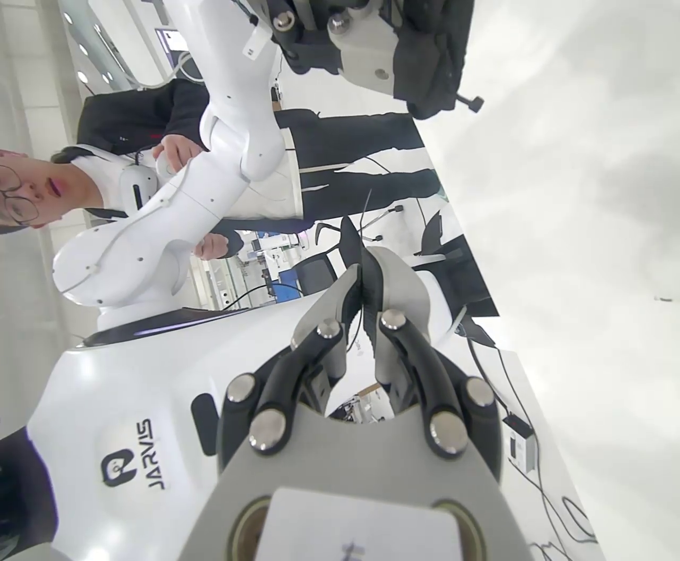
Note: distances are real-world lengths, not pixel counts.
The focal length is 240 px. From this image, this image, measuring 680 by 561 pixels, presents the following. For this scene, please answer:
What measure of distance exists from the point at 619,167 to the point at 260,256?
4.990 meters

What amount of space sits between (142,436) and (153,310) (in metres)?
0.175

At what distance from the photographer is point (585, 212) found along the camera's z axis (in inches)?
11.08

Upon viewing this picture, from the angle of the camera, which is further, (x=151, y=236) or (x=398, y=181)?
(x=398, y=181)

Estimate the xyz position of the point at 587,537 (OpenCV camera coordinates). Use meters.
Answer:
(1.085, 1.320, 1.111)

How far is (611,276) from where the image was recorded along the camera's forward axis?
0.275 meters

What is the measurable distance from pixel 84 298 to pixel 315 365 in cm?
41.7

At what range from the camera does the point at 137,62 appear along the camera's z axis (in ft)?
12.208

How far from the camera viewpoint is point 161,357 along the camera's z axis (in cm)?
28.9

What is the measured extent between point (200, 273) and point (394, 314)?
16.747 ft

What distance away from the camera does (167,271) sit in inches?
15.19

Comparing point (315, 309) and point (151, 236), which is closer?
point (315, 309)

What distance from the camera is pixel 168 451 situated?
0.255 m

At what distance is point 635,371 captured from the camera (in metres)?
0.277

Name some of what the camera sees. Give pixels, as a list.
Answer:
- thin black zip tie strap [363, 212]

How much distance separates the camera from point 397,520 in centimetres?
4.4

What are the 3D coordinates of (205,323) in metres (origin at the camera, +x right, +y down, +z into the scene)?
(-0.226, 0.089, 0.344)

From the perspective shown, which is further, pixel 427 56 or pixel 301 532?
pixel 427 56
